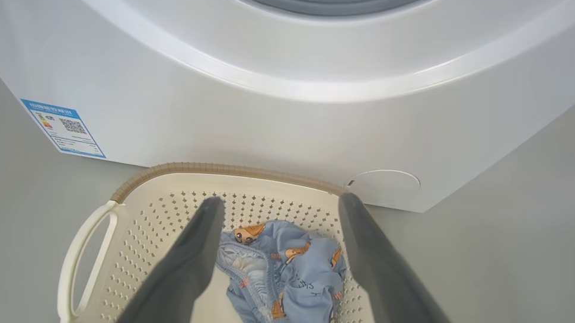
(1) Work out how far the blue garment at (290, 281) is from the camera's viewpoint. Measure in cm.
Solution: It's about 34.7 centimetres away.
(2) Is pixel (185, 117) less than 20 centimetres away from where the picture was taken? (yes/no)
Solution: No
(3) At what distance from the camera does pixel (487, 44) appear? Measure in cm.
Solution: Roughly 24.4 centimetres from the viewpoint.
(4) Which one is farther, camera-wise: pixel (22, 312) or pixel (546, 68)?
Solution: Pixel (22, 312) is deeper.
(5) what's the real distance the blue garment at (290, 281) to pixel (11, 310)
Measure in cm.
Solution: Estimated: 34.7 centimetres.
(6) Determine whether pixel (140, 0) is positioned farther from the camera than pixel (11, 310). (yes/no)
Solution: No
